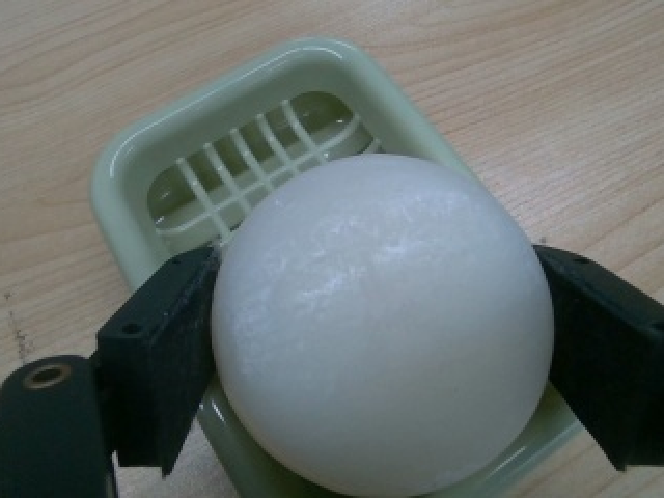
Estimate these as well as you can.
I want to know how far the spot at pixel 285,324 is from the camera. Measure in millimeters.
~71 mm
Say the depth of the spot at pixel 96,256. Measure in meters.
~0.141 m
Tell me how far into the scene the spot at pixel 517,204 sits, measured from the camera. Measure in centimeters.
~14.7 cm
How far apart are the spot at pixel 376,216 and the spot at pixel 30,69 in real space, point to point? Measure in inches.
~6.4 in
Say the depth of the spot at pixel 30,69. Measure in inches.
~6.5 in
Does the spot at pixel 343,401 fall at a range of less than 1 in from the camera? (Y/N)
N
